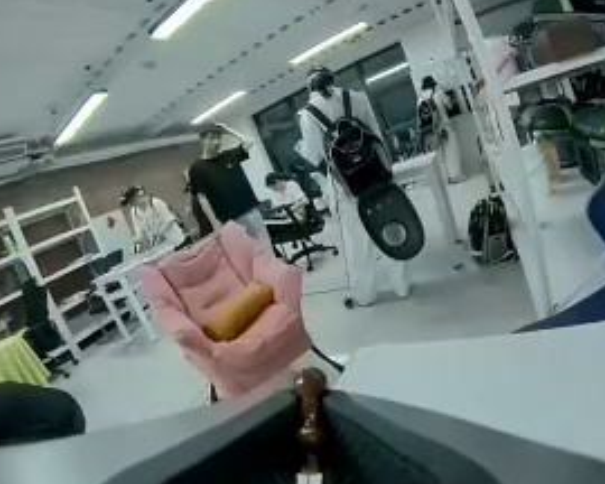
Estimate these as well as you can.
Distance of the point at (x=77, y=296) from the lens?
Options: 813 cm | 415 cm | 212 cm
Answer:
415 cm
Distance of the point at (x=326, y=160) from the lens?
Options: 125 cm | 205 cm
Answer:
205 cm
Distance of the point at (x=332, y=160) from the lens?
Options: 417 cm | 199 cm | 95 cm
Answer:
199 cm
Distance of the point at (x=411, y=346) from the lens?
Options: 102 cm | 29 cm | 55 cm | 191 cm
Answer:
55 cm
